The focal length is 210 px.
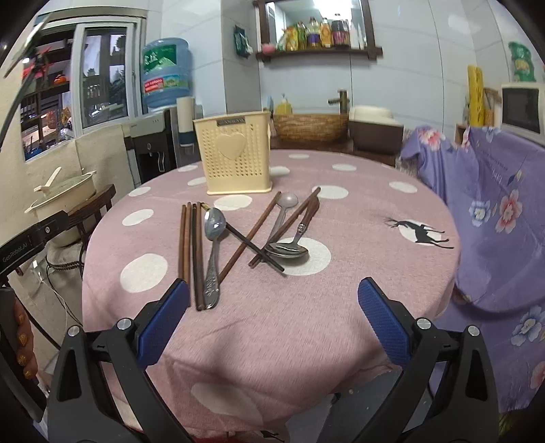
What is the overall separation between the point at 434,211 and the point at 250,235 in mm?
325

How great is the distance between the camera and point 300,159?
2.127ft

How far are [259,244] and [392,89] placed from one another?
124.3cm

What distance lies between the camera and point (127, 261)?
23.2 cm

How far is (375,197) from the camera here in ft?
1.19

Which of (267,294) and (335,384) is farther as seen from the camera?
(267,294)

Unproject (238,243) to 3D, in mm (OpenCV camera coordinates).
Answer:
(-44, 29, 260)

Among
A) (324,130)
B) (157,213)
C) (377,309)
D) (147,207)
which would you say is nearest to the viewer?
(377,309)

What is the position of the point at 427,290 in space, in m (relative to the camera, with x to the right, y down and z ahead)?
(0.155, 0.071, 0.159)

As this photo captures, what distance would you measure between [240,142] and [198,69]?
92.4 cm

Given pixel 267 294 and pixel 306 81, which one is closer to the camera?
pixel 267 294

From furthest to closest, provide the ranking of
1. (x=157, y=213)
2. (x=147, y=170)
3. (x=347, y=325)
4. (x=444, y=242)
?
(x=147, y=170), (x=157, y=213), (x=444, y=242), (x=347, y=325)

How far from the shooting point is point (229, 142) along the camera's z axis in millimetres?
361

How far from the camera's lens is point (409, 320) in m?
0.07

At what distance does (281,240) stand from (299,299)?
0.10m

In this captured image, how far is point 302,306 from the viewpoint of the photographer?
17.0 centimetres

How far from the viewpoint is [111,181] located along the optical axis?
0.86 m

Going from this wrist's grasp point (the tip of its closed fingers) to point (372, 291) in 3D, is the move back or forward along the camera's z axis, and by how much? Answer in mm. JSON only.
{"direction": "back", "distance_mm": 39}

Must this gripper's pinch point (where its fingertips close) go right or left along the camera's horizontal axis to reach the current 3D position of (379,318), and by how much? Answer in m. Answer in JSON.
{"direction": "right", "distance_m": 0.048}

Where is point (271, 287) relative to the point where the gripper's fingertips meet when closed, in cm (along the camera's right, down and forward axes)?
(-0.2, 2.8, 6.3)

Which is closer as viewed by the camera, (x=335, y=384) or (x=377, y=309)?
(x=377, y=309)

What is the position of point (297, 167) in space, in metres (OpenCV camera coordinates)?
(0.067, -0.144, 0.559)

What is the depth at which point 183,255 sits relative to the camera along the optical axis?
0.24 metres

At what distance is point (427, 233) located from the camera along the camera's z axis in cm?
24.5

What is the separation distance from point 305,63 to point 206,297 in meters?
1.35

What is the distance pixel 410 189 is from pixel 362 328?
38.0 cm

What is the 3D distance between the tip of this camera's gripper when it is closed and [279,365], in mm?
66
